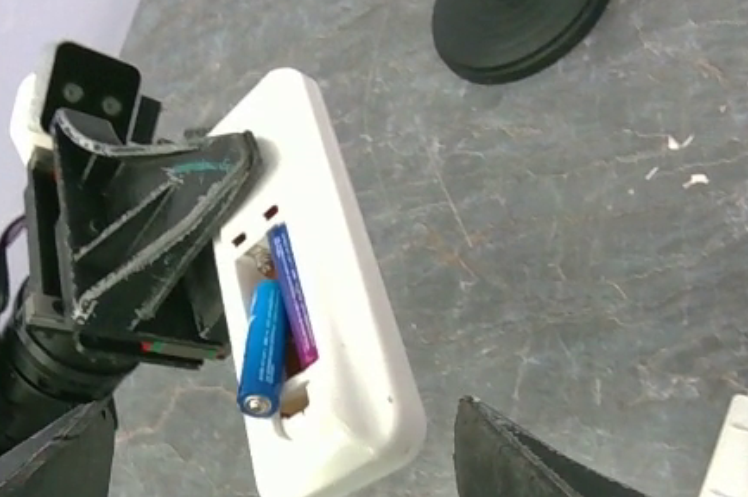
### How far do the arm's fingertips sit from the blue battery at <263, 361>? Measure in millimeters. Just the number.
41

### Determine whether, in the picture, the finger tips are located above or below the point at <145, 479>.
above

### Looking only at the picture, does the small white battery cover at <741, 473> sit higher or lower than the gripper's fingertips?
lower

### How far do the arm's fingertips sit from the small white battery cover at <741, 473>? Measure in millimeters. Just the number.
257

